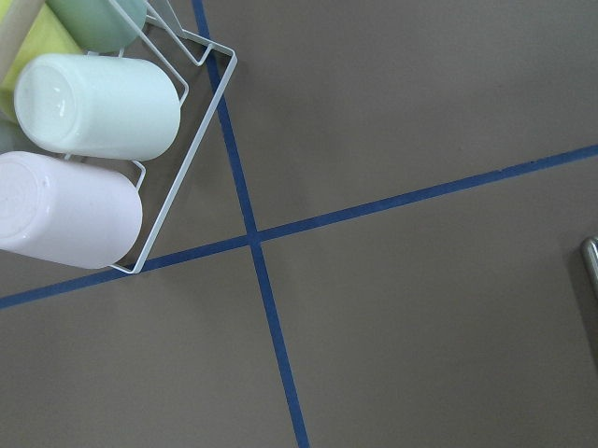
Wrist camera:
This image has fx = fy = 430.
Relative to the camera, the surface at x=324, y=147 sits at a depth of 41cm.
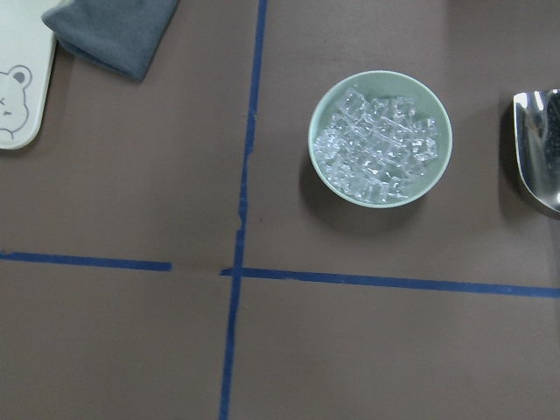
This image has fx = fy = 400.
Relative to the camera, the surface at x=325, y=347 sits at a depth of 42cm.
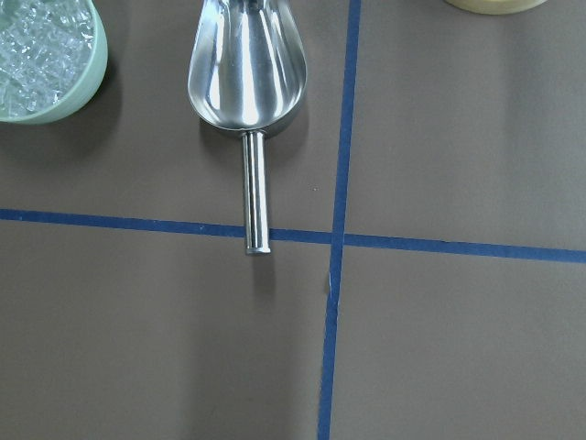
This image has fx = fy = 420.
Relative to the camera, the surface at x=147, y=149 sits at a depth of 38cm.
